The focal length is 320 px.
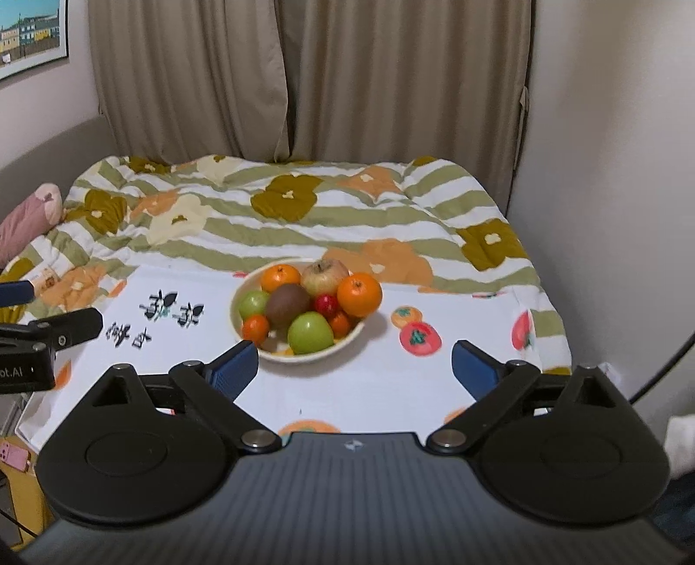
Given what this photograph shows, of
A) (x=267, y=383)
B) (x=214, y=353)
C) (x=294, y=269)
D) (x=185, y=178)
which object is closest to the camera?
(x=267, y=383)

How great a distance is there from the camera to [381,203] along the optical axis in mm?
1078

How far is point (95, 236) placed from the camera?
2.959ft

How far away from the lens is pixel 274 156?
1.320 meters

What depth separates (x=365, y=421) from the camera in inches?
13.27

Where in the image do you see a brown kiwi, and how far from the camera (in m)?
(287,305), 0.397 m

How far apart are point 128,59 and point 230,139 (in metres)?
0.773

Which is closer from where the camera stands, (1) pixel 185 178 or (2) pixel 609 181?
(2) pixel 609 181

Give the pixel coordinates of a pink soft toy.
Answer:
(26, 213)

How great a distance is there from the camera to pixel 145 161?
1.370 metres

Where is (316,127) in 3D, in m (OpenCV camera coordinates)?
(-0.159, -0.618, 1.343)

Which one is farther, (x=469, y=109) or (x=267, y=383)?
(x=469, y=109)

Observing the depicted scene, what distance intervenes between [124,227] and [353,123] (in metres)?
1.045

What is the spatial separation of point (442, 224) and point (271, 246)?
517 mm

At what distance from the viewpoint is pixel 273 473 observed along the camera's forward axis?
0.047 m

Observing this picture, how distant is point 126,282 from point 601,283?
1.161 metres

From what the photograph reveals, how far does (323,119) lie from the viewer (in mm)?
1327

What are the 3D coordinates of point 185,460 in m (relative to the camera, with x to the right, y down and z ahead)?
(-0.030, 0.035, 0.045)

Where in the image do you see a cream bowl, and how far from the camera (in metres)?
(345, 343), 0.384 metres

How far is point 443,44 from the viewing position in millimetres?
1070
